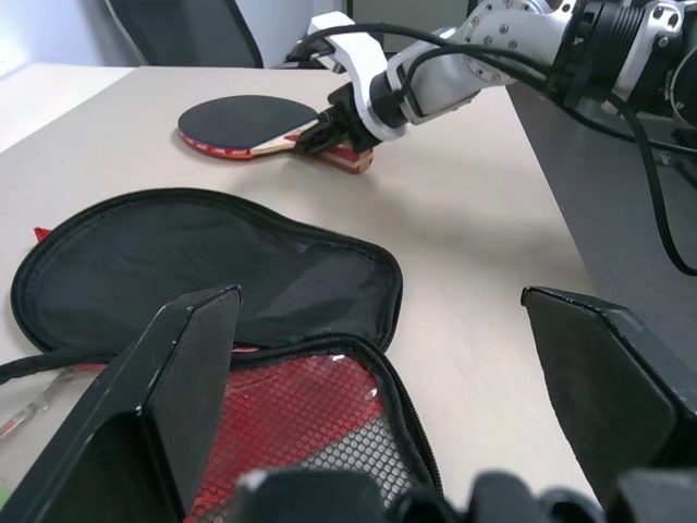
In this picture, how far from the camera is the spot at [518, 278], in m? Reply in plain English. The z-distance from the camera to the spot at [518, 278] is 0.306 m.
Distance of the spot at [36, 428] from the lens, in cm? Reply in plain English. The distance between the lens and the spot at [36, 428] is 21.8 cm.
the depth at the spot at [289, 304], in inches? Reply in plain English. The camera is separated from the spot at [289, 304] by 11.3 in.
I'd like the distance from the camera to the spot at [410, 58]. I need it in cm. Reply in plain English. The spot at [410, 58] appears at a camera distance of 33.0 cm.
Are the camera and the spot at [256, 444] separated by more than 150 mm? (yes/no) Yes
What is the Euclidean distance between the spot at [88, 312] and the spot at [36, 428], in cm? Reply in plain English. The 3D distance between the spot at [88, 312] and the spot at [36, 428] comes to 7.7 cm.
